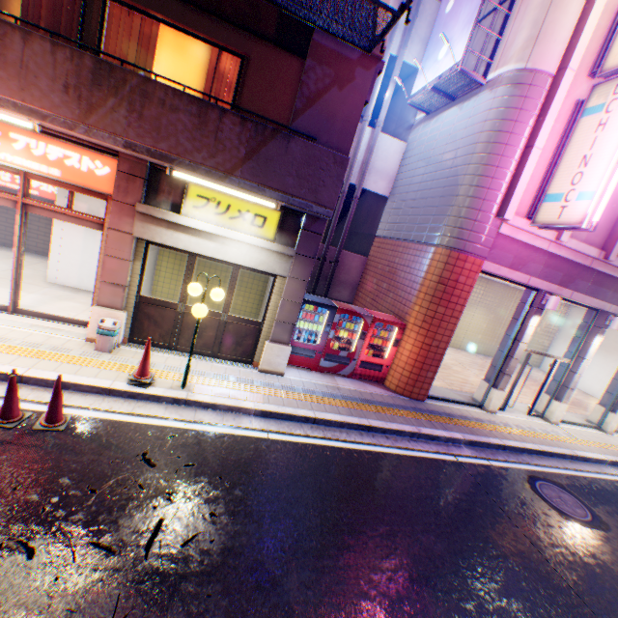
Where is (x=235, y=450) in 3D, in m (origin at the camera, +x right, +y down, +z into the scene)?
(-1.31, 2.50, 5.46)

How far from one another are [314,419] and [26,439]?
4876 mm

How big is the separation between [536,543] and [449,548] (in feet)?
6.59

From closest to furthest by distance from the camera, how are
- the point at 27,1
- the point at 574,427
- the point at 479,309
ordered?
the point at 27,1
the point at 574,427
the point at 479,309

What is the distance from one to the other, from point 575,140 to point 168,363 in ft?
36.4

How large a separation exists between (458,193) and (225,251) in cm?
646

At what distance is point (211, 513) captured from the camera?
421cm

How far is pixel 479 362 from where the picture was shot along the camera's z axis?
55.7ft

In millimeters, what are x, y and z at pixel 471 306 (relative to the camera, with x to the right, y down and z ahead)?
(9404, -140, 17859)

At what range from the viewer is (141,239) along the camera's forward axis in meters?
6.83

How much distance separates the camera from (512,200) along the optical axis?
25.8ft

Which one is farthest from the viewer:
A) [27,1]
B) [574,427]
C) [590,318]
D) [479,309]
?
[479,309]

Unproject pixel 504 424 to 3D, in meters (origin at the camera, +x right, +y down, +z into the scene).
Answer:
(6.12, 3.61, 9.66)

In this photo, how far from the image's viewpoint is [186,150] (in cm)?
564

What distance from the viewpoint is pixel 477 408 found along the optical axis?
1025cm

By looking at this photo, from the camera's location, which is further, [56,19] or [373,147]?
[373,147]

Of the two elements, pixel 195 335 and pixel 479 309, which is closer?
pixel 195 335

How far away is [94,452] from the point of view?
15.0 ft

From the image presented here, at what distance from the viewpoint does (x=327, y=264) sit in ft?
42.1

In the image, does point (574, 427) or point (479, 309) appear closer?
point (574, 427)

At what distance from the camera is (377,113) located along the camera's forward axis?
50.6ft

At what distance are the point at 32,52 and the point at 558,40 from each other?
1078 centimetres

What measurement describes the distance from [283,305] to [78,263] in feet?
22.8
